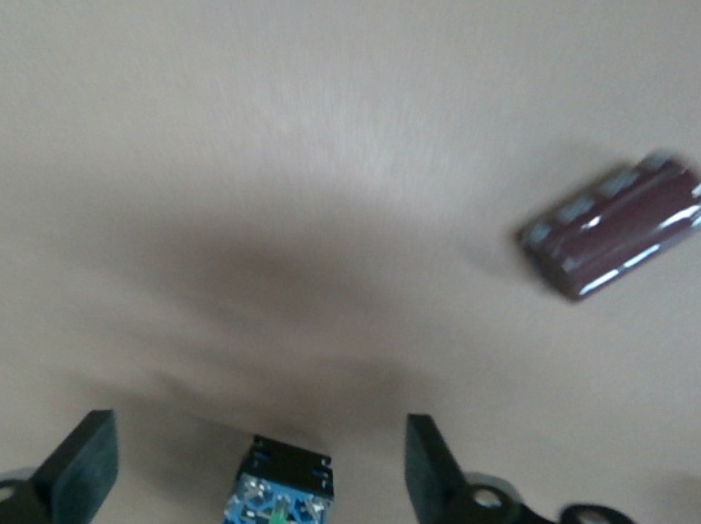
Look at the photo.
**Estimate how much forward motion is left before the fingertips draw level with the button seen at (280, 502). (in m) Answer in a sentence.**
The axial distance from the jaws to the button seen at (280, 502) is 0.006 m.

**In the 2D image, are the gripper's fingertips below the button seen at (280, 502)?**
No.

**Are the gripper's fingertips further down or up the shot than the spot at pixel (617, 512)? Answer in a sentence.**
The gripper's fingertips are further up in the shot.

